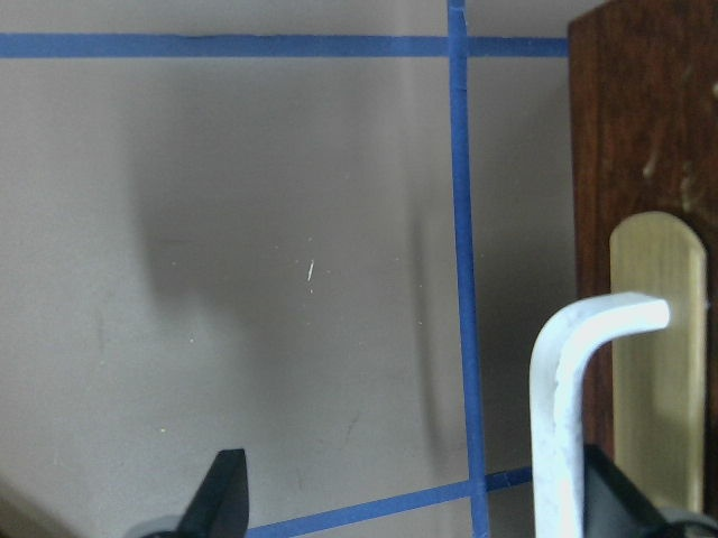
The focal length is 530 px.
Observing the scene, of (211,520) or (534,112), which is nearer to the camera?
(211,520)

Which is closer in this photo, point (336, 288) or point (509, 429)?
point (336, 288)

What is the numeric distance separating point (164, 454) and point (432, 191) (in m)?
0.192

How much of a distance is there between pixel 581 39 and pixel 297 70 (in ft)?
0.426

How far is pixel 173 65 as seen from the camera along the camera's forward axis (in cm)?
23.3

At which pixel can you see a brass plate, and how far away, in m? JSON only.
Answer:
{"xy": [672, 370], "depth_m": 0.143}

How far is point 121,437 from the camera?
0.840 feet

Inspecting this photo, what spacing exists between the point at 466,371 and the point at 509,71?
16.7 cm

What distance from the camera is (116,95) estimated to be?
0.229 metres

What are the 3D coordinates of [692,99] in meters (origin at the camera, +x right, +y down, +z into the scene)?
(0.086, -0.045, 0.138)

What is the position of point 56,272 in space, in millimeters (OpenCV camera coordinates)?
(-140, 2, 235)

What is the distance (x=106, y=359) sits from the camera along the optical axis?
0.812 feet

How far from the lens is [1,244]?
0.745ft

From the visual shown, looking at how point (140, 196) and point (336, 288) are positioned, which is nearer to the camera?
point (140, 196)

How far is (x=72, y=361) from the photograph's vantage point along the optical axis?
244mm

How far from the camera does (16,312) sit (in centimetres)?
23.3

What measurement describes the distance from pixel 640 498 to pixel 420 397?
0.617ft

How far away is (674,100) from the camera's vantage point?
0.143 m

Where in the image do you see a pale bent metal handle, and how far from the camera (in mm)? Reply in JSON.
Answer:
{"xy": [567, 381], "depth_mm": 135}
